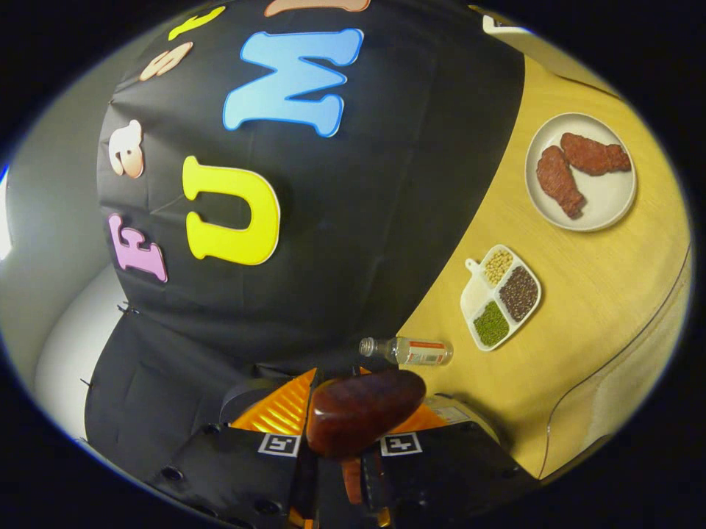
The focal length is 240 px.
Between the point at x=367, y=408 and the point at x=322, y=191, the more distant from the lens is the point at x=322, y=191.
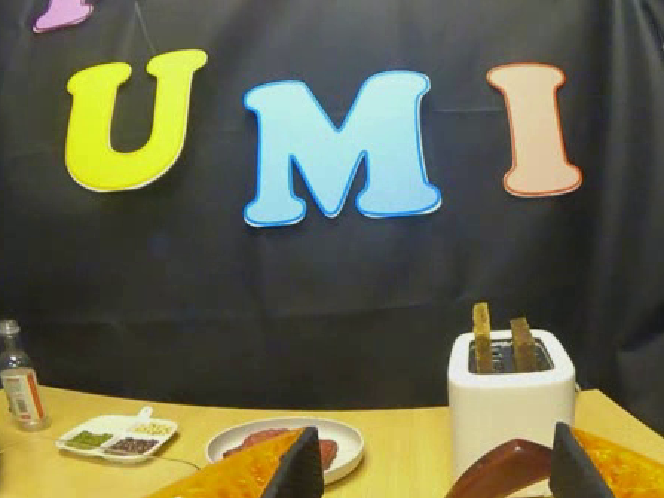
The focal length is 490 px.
Between the point at x=349, y=92 and the point at x=321, y=433, the more distant from the lens is the point at x=349, y=92.
